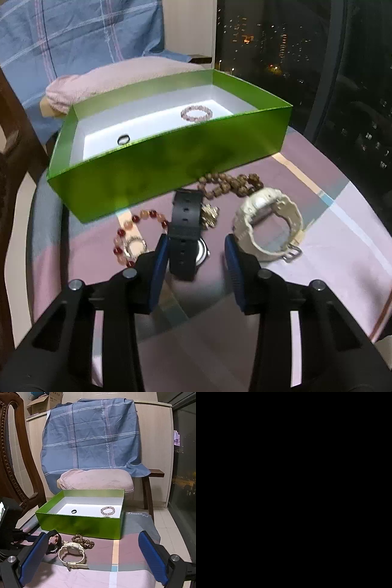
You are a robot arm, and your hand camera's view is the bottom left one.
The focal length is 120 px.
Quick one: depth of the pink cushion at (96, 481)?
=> 58.7 centimeters
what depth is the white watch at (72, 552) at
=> 27.5 centimeters
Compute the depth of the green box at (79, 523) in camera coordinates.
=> 32.9 centimeters
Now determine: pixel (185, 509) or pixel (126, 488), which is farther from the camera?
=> Pixel (185, 509)
